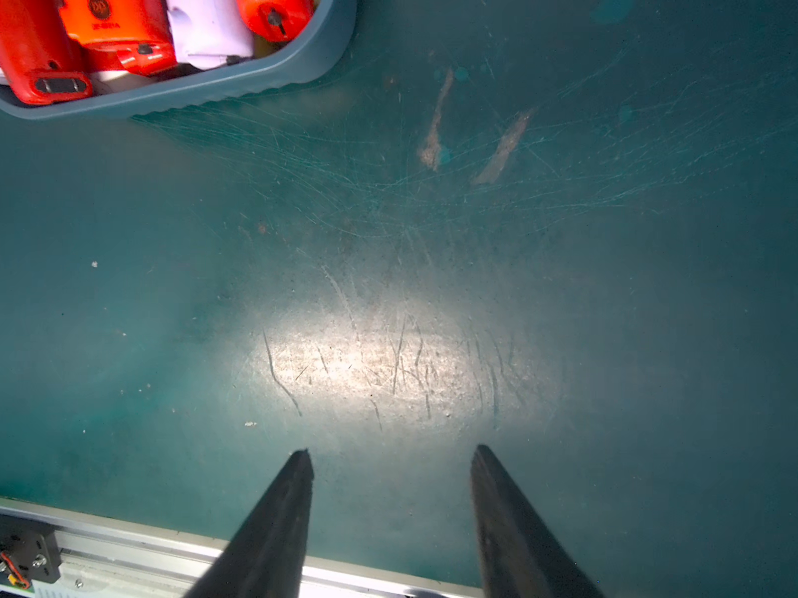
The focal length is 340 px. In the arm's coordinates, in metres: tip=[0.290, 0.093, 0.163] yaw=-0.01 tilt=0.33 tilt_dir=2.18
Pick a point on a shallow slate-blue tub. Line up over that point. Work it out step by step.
Shallow slate-blue tub: pixel (303, 61)
Going straight down, the gripper lands at: (429, 318)
Offset right in the picture ≈ -0.067 m
Offset up in the picture ≈ 0.143 m
Picture right, in the arm's axes = (cos(yaw), sin(yaw)) = (cos(-0.01), sin(-0.01)) = (1.000, -0.010)
Picture up, in the arm's axes = (-sin(yaw), cos(yaw)) = (0.010, 1.000)
Move = offset right × picture right + offset up × picture up = -0.067 × (1.000, -0.010) + 0.143 × (0.010, 1.000) = (-0.066, 0.144) m
Target = tip + move = (0.290, 0.093) + (-0.066, 0.144) = (0.224, 0.237) m
Length of the move = √((-0.066)² + 0.144²) = 0.158 m
Already lined up (within 0.02 m)? 0.158 ≥ 0.02, so no
